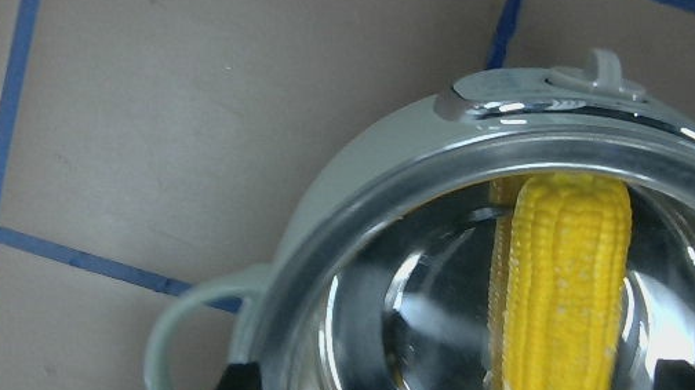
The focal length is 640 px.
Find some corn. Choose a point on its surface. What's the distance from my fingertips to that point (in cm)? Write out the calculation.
Where the fingertips would meet: at (451, 376), depth ≈ 16.0 cm
Corn: at (571, 221), depth ≈ 25.2 cm
Ahead = object depth − fingertip depth = 25.2 − 16.0 = 9.2 cm
Right of the fingertips ≈ 5.4 cm
Down from the fingertips ≈ -2.8 cm
Straight-line distance = √(ahead² + right² + down²) = √(9.2² + 5.4² + (-2.8)²) = 11.0 cm
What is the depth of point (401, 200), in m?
0.225
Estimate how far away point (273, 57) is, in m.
0.347
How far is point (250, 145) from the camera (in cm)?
35.6
